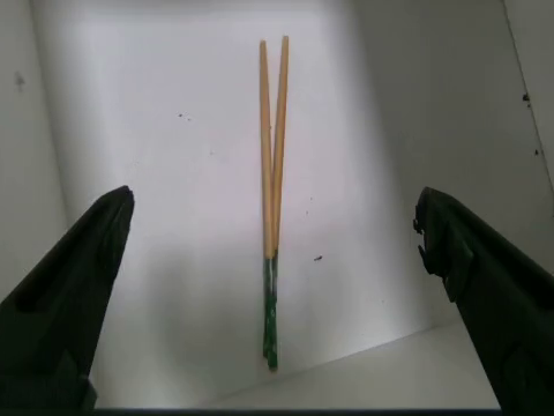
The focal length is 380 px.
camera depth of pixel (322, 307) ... 27.6 cm.
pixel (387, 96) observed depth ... 31.2 cm.
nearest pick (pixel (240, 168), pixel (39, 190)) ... Pixel (39, 190).
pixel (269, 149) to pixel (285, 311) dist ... 11.7 cm.
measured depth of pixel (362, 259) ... 29.0 cm.
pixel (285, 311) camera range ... 26.6 cm.
